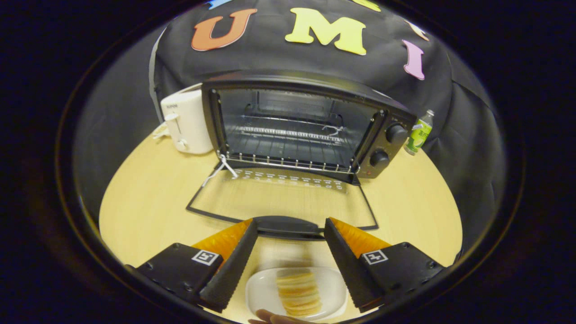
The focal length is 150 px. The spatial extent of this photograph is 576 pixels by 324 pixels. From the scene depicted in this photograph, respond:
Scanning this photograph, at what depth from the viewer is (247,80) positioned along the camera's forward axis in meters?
0.142

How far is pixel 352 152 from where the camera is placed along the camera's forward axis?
0.806 ft

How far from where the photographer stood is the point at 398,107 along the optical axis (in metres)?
0.152

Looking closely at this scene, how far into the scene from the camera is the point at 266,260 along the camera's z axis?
0.159 meters

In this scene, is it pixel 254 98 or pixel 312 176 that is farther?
pixel 254 98

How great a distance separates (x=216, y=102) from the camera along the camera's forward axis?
0.167 meters

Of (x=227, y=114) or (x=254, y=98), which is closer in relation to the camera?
(x=227, y=114)

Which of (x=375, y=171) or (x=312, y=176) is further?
(x=312, y=176)

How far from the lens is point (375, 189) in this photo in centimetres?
27.6

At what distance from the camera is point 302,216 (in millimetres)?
220

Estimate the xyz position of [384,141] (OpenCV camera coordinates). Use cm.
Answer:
(14.6, -4.8, 19.4)

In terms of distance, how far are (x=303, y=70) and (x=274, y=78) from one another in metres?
0.432

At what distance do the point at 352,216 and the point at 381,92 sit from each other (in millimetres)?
621

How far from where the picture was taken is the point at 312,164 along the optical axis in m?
0.241

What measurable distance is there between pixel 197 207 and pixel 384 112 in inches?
13.26

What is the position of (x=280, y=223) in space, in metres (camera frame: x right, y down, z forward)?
(-0.013, 0.076, 0.164)

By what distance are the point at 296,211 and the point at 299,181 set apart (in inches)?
2.86

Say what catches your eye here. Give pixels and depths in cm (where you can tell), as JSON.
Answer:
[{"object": "white toaster", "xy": [186, 121], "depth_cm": 21.6}, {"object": "wire rack", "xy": [288, 135]}, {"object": "small green bottle", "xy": [419, 132]}, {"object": "food", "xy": [299, 292]}, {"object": "light wooden table", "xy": [148, 202]}, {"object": "toaster oven door", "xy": [281, 198], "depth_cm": 24.3}]
